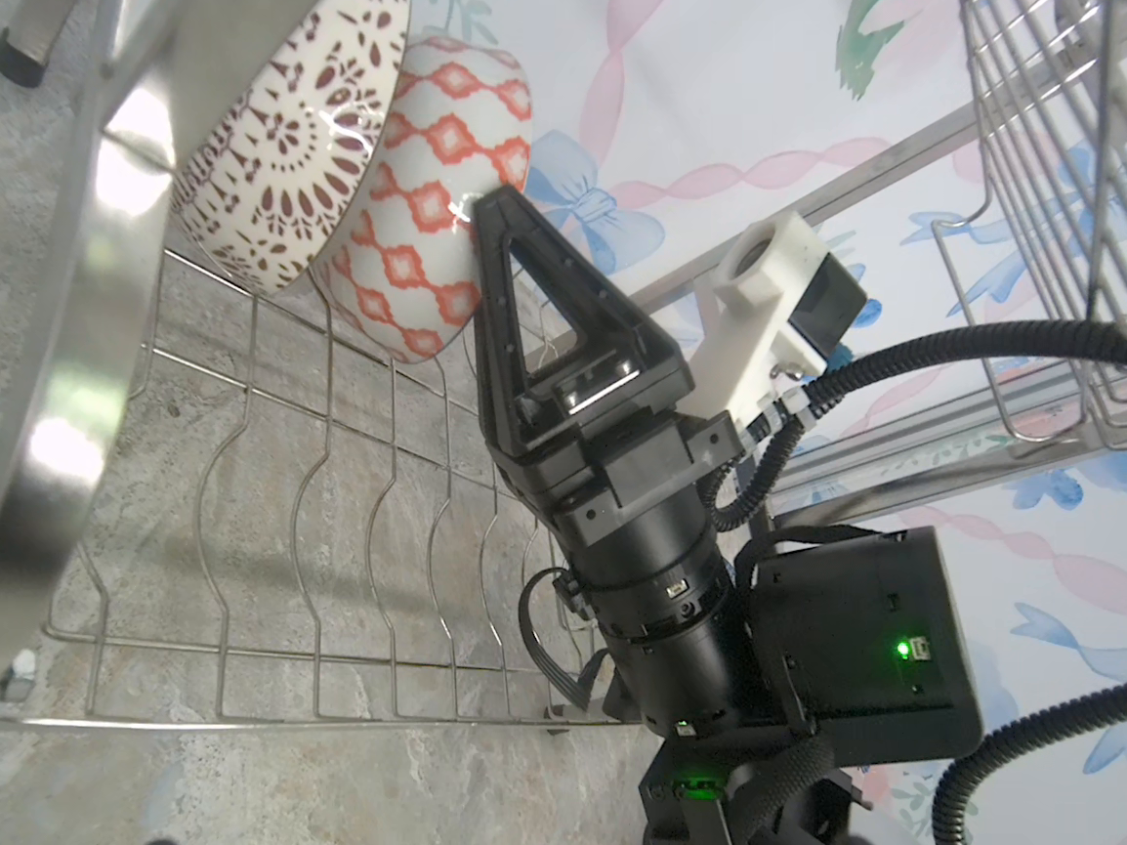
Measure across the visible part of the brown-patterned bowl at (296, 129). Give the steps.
True size ≈ 9.3 cm
Opposite edges: (210, 260), (408, 13)
Size in pixels = sqrt((408 - 210)^2 + (260 - 13)^2) = 317 px
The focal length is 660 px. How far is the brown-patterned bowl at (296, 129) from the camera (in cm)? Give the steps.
Distance from the camera = focal length * true size / size in pixels = 660 * 9.3 / 317 = 19.4 cm
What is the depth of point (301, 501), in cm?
29.5
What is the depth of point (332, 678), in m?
0.28
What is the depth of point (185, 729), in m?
0.23
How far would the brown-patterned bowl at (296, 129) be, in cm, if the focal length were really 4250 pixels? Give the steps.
Distance from the camera = focal length * true size / size in pixels = 4250 * 9.3 / 317 = 124.7 cm
